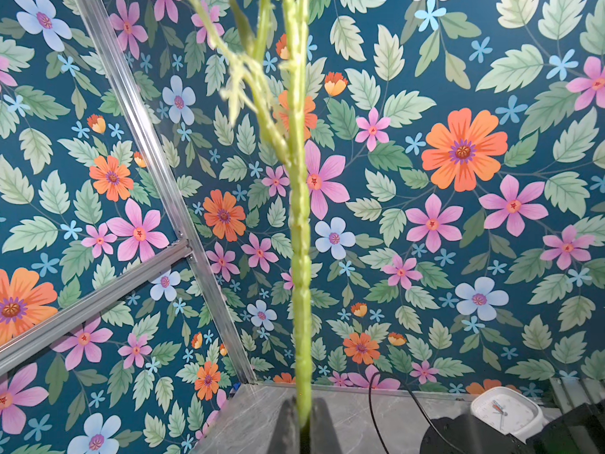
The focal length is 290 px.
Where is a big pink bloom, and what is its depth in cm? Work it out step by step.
Pixel: (433, 220)
Opposite edges: (407, 210), (461, 236)
Apparent size = √((461 − 407)² + (236 − 210)²) = 60 px
Actual size ≈ 10.5 cm
Distance = focal length × actual size ÷ apparent size = 290 × 10.5 ÷ 60 = 50.8 cm
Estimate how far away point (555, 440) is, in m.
0.26
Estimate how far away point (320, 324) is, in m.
0.72
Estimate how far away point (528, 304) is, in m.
0.53
